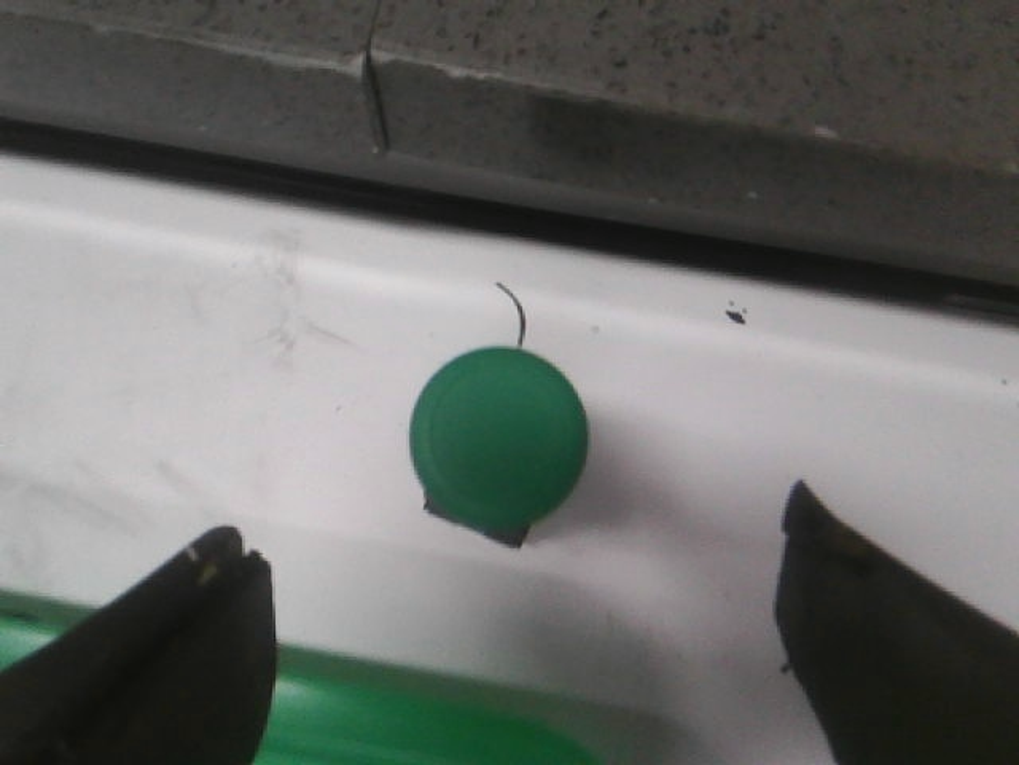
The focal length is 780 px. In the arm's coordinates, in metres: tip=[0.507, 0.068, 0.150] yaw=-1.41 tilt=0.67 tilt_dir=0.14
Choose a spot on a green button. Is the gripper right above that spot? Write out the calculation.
Green button: at (499, 440)
Going straight down, the gripper lands at: (515, 597)
Gap right in the image ~ -0.004 m
Gap up in the image ~ 0.030 m
Image right, in the arm's axes = (cos(yaw), sin(yaw)) = (cos(-1.41), sin(-1.41)) = (0.160, -0.987)
Image up, in the arm's axes = (-sin(yaw), cos(yaw)) = (0.987, 0.160)
Move = gap right * image right + gap up * image up = -0.004 * (0.160, -0.987) + 0.030 * (0.987, 0.160) = (0.029, 0.009) m
New position = tip + move = (0.507, 0.068) + (0.029, 0.009) = (0.536, 0.077) m
Length of the move = sqrt(0.029**2 + 0.009**2) = 0.030 m
Lined up (within 0.02 m)? 0.030 >= 0.02, so no
